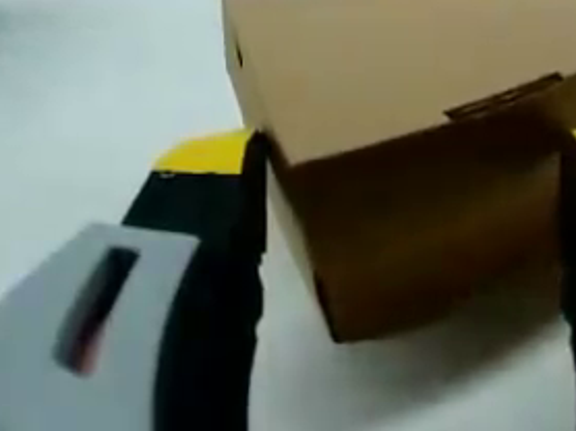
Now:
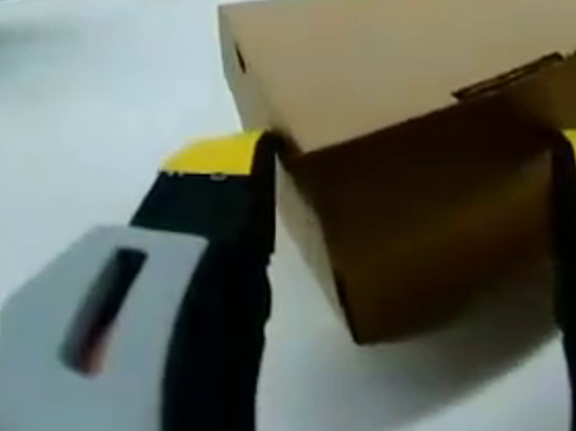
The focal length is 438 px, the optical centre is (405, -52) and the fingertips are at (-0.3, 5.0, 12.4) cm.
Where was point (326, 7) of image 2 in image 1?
[323, 2]
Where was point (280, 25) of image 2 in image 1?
[275, 20]
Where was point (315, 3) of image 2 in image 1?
out of view
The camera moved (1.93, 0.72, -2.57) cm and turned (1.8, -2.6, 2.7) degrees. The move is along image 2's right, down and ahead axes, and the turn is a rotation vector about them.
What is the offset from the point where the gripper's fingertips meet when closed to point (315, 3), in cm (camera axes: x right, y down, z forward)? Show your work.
Same point in image 1: out of view, so can't triangulate
Depth ≈ 19.9 cm
Right of the camera ≈ -4.2 cm
Down from the camera ≈ 2.6 cm
From the fingertips = (right, down, depth) − fingertips = (-4.2, 2.6, 19.9) − (-0.3, 5.0, 12.4) = (-3.9, -2.4, 7.5) cm
Between the fingers? no
